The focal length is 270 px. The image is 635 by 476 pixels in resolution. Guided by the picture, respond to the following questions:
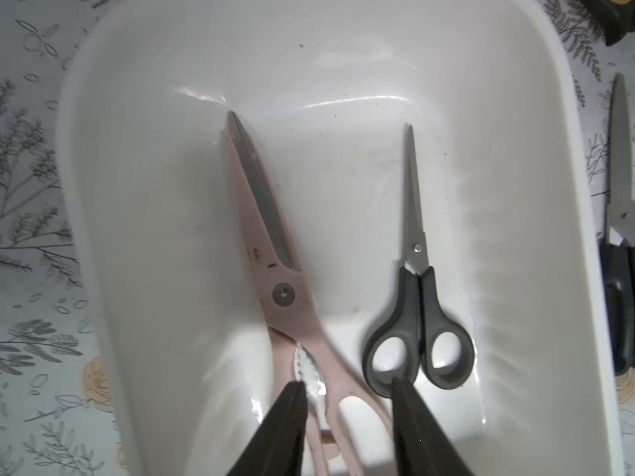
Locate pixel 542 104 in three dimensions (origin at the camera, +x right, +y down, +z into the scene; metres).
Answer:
(0.083, -0.046, 0.091)

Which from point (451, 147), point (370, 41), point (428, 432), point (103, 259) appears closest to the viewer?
point (428, 432)

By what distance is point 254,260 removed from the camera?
139 mm

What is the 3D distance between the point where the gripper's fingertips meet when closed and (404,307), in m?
0.061

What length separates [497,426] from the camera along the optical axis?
0.475ft

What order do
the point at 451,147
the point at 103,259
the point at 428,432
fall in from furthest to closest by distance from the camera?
the point at 451,147
the point at 103,259
the point at 428,432

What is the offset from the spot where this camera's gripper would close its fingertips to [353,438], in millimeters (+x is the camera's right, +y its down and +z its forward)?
(11, 54, 54)

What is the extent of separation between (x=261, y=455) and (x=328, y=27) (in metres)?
0.126

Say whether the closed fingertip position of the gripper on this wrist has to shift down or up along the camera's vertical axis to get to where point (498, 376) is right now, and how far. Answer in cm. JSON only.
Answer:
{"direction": "down", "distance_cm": 2.3}

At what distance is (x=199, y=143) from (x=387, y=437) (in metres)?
0.179

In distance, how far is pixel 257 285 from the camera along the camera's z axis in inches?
5.44

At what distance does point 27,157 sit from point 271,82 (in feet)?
0.422

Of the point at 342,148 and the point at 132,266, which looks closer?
the point at 132,266

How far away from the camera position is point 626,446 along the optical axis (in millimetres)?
156

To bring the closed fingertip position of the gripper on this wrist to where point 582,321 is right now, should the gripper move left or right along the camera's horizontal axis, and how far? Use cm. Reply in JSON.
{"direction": "right", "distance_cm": 9.2}

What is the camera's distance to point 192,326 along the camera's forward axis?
0.124 m

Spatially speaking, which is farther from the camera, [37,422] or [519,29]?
[37,422]

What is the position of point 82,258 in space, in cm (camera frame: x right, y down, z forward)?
(-6.7, 0.6, 8.5)

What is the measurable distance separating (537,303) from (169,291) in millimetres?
159

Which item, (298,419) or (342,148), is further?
(342,148)

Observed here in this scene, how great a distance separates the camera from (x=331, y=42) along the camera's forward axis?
4.25 inches

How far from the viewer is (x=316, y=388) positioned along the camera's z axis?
146 millimetres

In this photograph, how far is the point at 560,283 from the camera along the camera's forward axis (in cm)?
9.9

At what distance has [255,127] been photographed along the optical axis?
14.3 centimetres

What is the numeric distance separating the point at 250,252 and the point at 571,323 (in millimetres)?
144

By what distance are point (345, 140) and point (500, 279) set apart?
107 millimetres

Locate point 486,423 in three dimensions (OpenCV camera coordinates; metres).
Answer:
(0.101, 0.103, 0.149)
